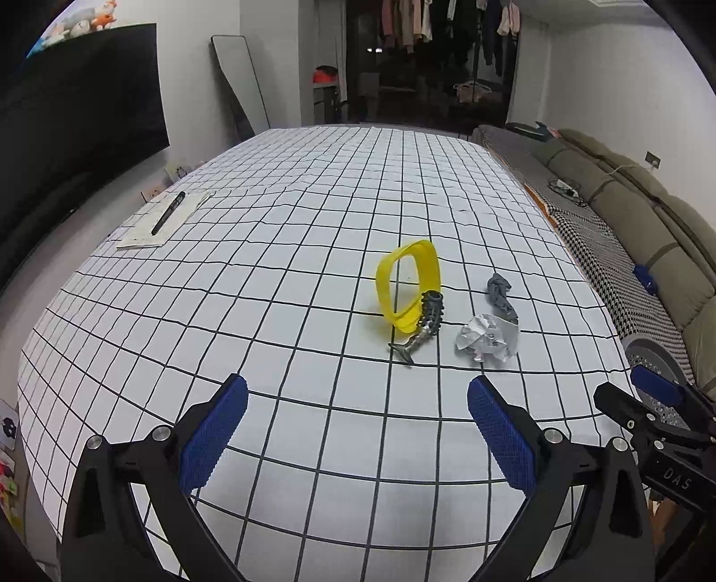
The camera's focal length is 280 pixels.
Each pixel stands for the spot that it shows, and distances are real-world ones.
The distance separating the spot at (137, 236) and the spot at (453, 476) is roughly 21.2 inches.
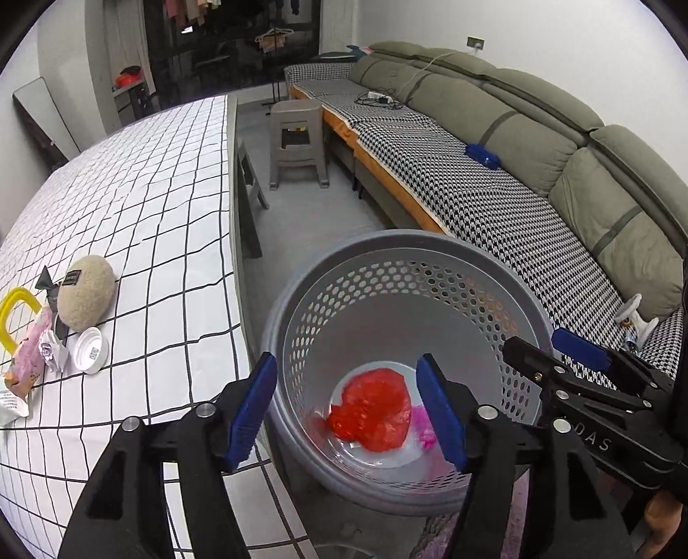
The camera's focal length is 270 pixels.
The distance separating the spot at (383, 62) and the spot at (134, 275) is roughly 99.1 inches.
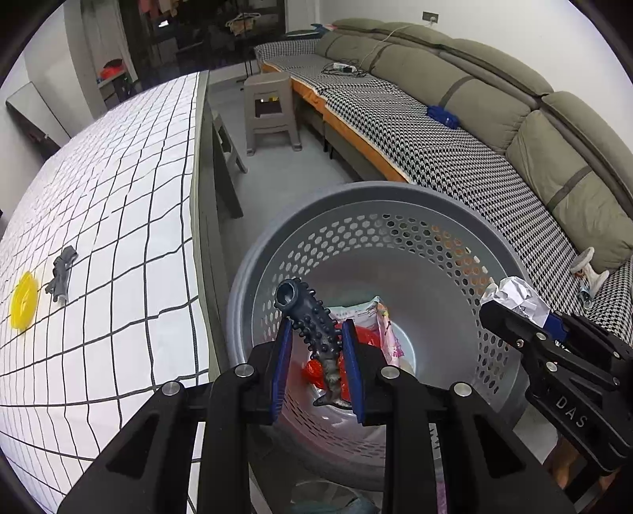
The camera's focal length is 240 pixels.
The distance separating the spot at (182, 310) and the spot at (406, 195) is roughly 8.9 inches.
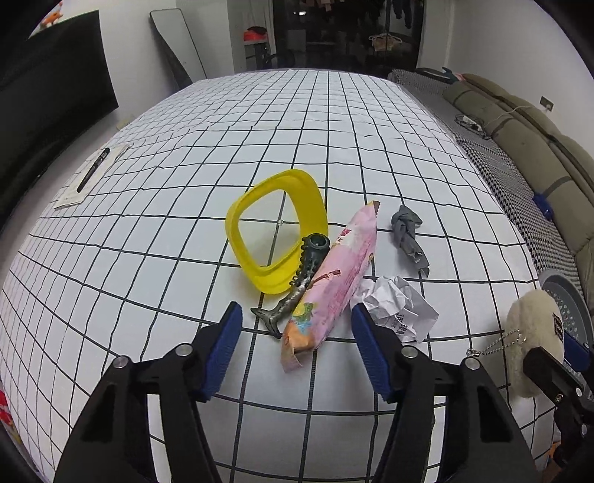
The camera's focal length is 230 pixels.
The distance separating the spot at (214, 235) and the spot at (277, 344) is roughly 4.2 inches.
